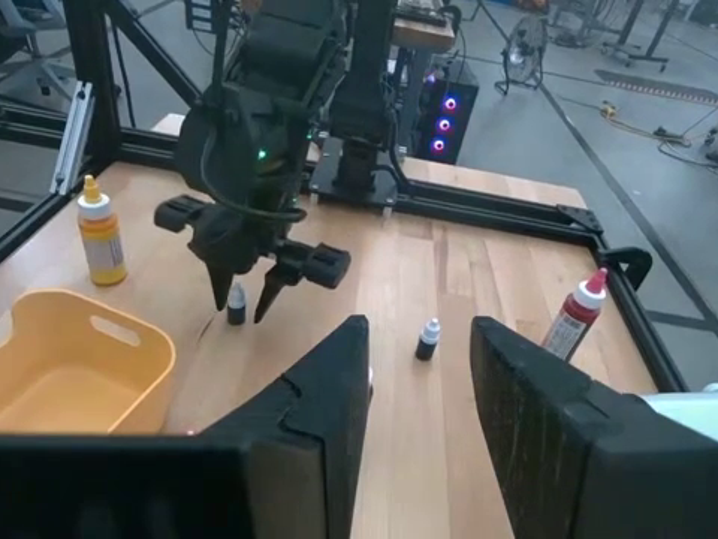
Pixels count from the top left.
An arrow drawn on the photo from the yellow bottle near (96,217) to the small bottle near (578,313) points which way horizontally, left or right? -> Right.
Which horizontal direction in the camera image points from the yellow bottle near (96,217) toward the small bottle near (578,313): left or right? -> Right.
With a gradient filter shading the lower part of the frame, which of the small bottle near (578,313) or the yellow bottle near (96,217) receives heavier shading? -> The small bottle.
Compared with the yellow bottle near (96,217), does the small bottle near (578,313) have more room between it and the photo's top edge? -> Yes.
